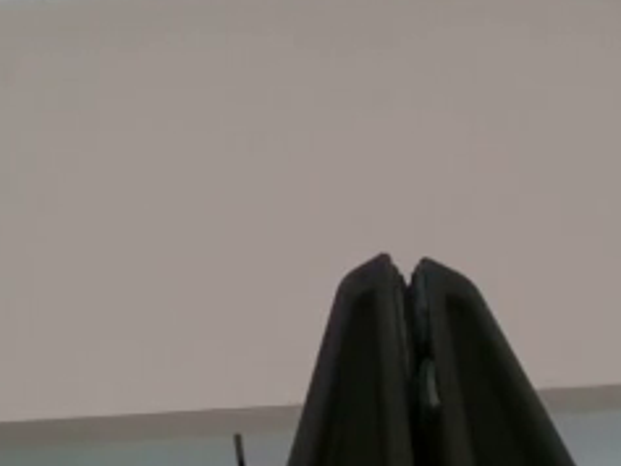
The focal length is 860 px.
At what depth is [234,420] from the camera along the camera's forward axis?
39.5 centimetres

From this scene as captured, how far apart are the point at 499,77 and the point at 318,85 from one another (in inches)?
5.63

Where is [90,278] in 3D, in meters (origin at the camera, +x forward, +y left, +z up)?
(0.477, 0.122, -0.027)

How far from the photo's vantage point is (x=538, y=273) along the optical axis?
1.542 ft

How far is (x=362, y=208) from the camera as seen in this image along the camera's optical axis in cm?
52.7

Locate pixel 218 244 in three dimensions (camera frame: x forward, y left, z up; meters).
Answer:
(0.499, 0.053, -0.009)

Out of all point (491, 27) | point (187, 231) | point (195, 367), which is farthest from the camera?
point (491, 27)

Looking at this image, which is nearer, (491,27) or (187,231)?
(187,231)

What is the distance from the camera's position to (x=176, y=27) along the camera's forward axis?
788 mm

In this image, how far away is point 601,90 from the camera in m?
0.66

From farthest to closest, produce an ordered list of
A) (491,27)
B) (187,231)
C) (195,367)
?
(491,27)
(187,231)
(195,367)

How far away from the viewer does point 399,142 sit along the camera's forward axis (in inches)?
23.40

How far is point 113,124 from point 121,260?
173 millimetres

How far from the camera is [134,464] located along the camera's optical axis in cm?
42.4

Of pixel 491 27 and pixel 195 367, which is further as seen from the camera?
pixel 491 27

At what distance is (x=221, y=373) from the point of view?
41.1 cm

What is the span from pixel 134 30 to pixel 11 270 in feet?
1.18

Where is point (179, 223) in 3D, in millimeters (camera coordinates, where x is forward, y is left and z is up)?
(518, 79, 4)

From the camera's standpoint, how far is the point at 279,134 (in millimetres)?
609

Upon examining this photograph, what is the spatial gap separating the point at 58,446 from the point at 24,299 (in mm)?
99

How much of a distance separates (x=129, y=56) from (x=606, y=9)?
44.2 cm

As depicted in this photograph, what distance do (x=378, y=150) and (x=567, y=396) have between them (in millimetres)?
243
